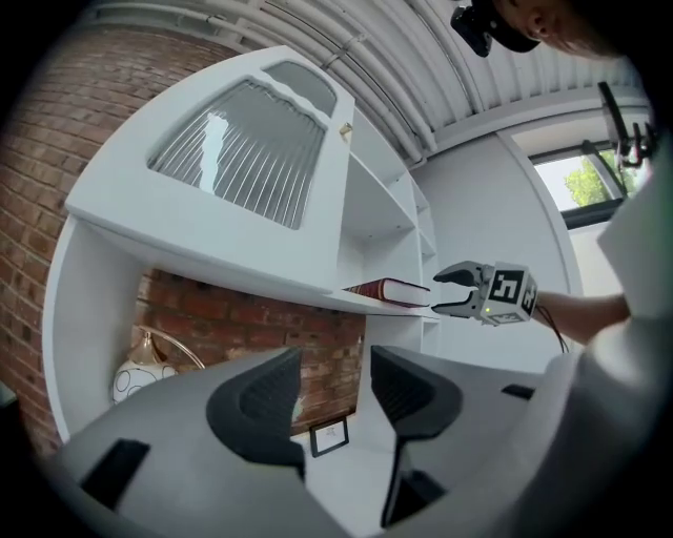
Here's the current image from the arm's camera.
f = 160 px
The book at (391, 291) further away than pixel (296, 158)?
yes
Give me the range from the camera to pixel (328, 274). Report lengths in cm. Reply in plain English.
From where the picture was taken, pixel (328, 274) is about 19.4 cm away.
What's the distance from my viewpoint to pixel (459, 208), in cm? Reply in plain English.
The estimated depth of pixel (459, 208) from the camera is 97.6 cm.
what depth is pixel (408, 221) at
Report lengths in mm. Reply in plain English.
Relative to the camera, pixel (408, 221) sits at a depth of 528 mm.
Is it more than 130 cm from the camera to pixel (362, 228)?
no
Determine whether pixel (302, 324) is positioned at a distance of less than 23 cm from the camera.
no
